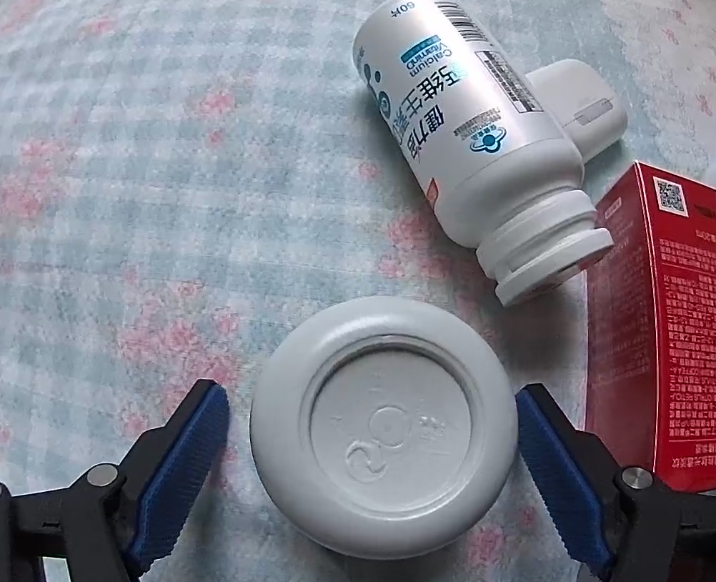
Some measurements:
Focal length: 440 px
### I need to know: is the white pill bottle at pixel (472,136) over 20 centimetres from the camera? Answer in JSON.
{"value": false}

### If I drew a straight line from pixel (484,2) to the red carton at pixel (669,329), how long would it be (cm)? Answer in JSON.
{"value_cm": 18.3}

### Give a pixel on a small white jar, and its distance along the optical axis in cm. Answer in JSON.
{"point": [383, 429], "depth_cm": 8.1}

